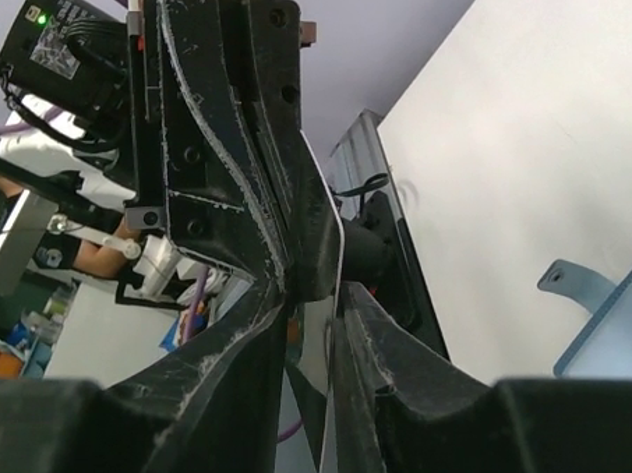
Prompt: Of the two, the spot at (x=456, y=83) and the spot at (x=370, y=165), which is closest to the camera?
Response: The spot at (x=456, y=83)

Prompt: What's the distance to the spot at (x=286, y=194) from the camera position? A rough figure will do.
Response: 18 cm

Prompt: From where this photo was taken, how far away is the spot at (x=309, y=279)? A rough figure will do.
Response: 17 cm

Prompt: Quick sanity check: the spot at (x=211, y=48) more than 40 cm out from the camera? Return a boolean.
Response: False

Prompt: distance from the spot at (x=286, y=194) to the spot at (x=161, y=56)? A rough figure will do.
Response: 8 cm

Prompt: How far is the spot at (x=233, y=71) from where the picture was taken? A rough figure will do.
Response: 21 cm

Prompt: I want to know how far the spot at (x=161, y=56) is from the camera. A rough figure will do.
Response: 21 cm

